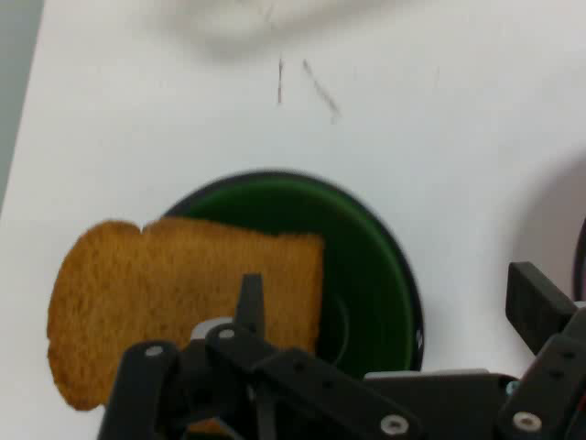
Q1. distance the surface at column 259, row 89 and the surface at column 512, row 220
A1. About 15.2 centimetres.

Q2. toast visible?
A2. Yes.

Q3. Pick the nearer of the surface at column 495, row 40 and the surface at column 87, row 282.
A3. The surface at column 87, row 282.

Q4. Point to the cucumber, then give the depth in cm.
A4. Cucumber not visible.

